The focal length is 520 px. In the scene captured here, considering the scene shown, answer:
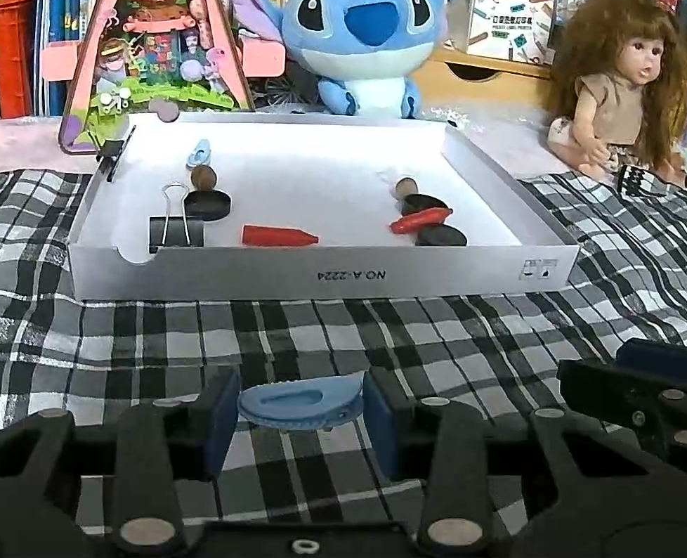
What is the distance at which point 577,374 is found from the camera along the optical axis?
0.596ft

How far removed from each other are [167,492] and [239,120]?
1.343 feet

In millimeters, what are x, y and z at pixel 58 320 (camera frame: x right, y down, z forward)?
(-142, 22, 235)

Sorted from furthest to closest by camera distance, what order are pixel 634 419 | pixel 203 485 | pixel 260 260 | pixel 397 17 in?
pixel 397 17, pixel 260 260, pixel 203 485, pixel 634 419

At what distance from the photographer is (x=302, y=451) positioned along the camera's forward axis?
20.3 cm

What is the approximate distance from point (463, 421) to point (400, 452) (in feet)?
0.050

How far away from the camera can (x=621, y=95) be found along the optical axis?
0.530 m

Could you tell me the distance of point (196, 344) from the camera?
243 millimetres

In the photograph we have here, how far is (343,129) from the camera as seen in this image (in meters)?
0.458

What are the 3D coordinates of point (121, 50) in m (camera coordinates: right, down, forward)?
(-0.191, -0.197, 0.395)

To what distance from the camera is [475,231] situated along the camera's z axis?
1.232ft

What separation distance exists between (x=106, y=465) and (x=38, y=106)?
50.8cm

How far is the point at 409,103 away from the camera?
476mm

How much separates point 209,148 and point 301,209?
4.30 inches

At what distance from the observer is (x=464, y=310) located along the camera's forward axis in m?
0.293

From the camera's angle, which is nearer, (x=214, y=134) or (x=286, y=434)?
(x=286, y=434)

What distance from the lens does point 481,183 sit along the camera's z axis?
42.8 centimetres

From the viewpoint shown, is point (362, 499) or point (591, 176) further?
point (591, 176)

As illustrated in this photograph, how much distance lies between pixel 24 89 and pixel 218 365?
40.5cm

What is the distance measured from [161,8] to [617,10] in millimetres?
478

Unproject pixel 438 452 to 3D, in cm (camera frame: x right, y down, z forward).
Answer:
(1.6, 2.9, 8.3)

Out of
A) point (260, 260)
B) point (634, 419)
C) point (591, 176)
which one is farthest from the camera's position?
point (591, 176)

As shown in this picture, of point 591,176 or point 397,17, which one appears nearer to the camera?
point 397,17
